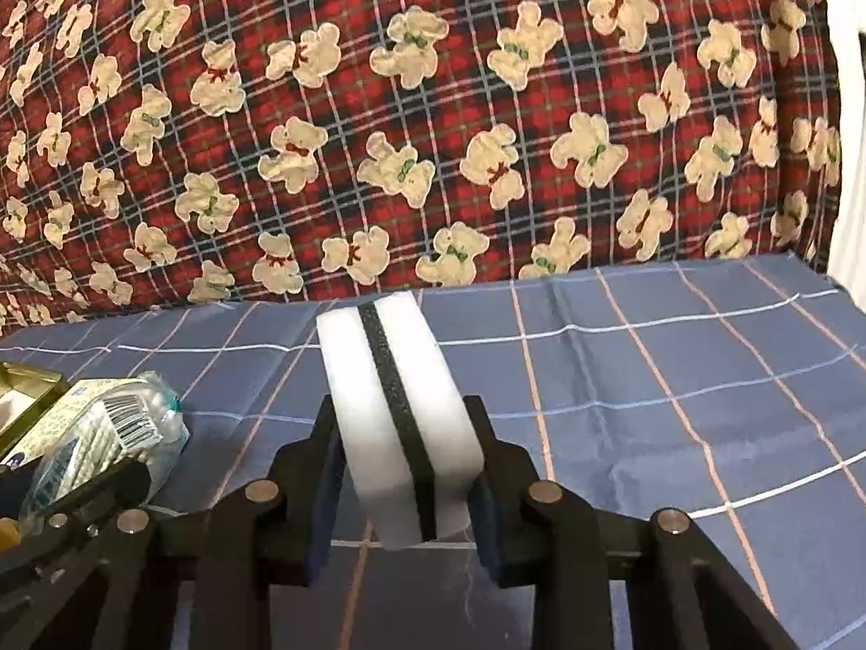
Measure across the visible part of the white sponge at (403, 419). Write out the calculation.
True span ≈ 2.7 cm
Endpoints: (341, 435), (463, 404)
Span in the image = sqrt((463 - 341)^2 + (435 - 404)^2) = 126 px
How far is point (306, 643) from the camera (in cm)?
13.2
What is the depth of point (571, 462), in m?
0.204
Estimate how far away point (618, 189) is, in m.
0.373
